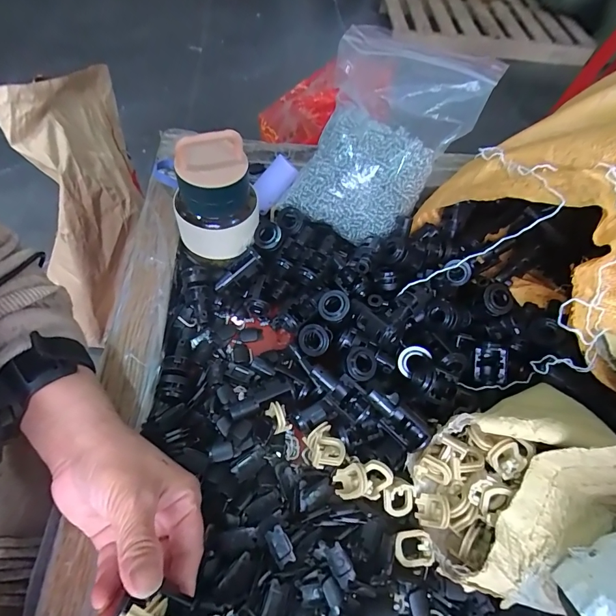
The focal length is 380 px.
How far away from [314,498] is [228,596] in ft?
0.26

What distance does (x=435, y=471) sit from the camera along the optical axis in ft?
0.91

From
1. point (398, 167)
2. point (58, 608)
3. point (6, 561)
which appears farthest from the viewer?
point (398, 167)

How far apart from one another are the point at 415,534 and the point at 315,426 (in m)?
0.10

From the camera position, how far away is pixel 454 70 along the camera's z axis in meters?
0.36

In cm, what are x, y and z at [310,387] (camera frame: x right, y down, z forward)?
(0.2, 6.6, 31.2)

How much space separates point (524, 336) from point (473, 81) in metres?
0.25

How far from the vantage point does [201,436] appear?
292 millimetres

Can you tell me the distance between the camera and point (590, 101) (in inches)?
13.68

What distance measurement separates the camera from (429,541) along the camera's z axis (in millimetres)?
261

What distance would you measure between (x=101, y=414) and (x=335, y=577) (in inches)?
7.29

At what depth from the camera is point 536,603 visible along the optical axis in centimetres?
24.8

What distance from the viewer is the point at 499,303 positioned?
326mm

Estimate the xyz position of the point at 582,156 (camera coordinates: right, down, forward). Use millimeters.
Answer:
(219, -121, 300)

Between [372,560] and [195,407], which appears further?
[195,407]

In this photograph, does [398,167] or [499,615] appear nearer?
[499,615]

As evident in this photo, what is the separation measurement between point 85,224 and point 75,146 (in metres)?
0.14

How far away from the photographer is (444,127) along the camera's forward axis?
0.38m

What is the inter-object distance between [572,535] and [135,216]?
2.904ft

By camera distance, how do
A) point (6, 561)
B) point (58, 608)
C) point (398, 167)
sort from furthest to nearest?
point (398, 167) → point (6, 561) → point (58, 608)

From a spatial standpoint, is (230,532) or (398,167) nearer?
(230,532)

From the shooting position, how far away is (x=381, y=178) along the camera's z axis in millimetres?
357

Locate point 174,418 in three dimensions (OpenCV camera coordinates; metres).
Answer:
(-0.106, 0.088, 0.298)
